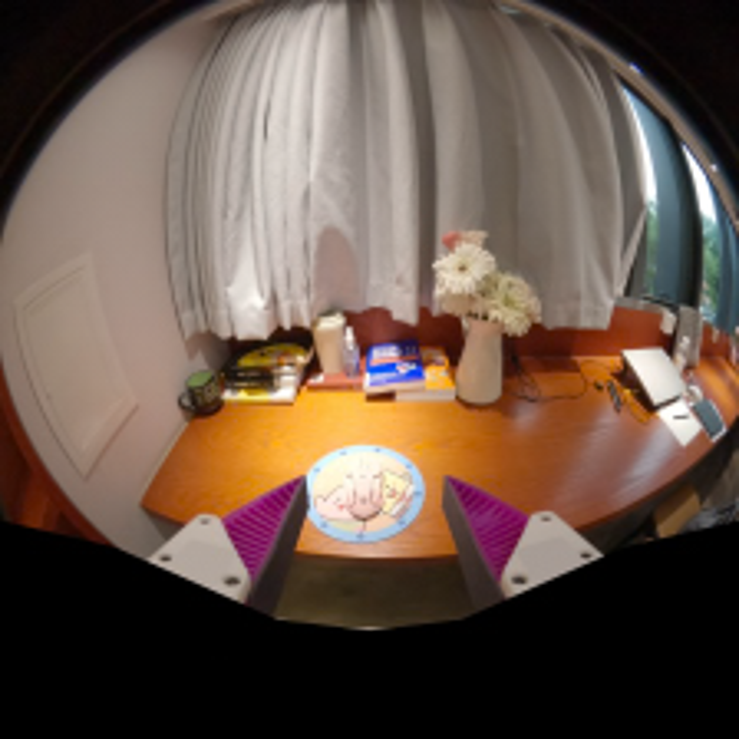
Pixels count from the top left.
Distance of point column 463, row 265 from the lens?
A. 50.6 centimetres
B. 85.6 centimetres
A
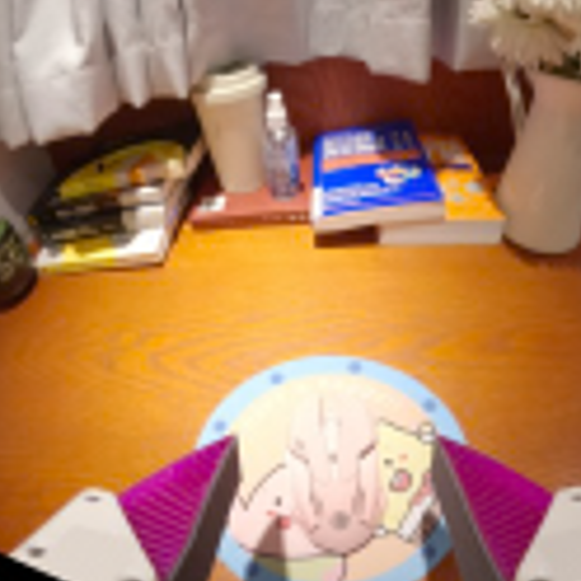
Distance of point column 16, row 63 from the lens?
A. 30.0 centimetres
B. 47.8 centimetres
A
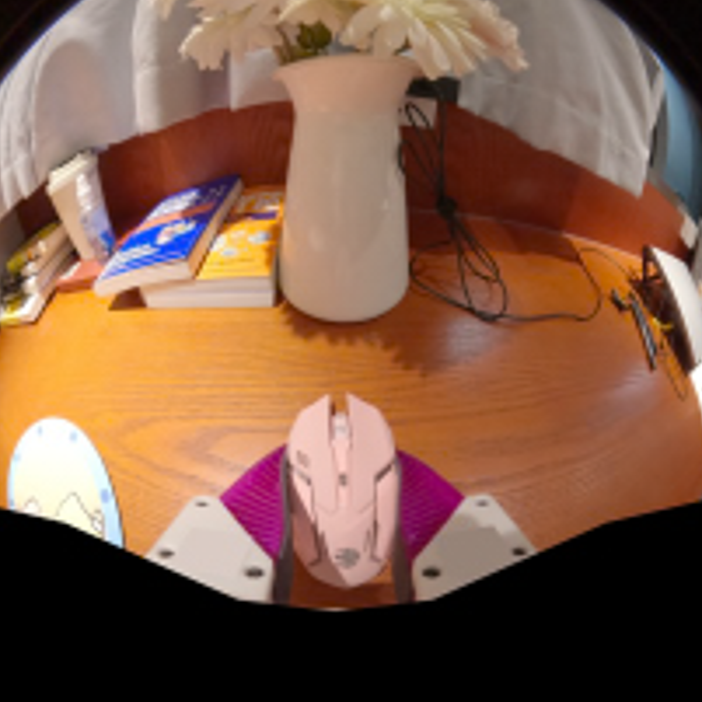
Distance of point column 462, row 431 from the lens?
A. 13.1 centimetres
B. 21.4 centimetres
B
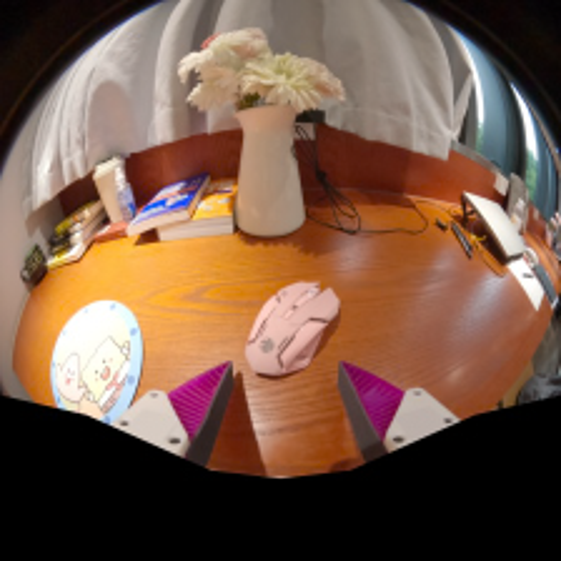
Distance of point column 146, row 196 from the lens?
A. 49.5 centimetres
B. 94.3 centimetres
A
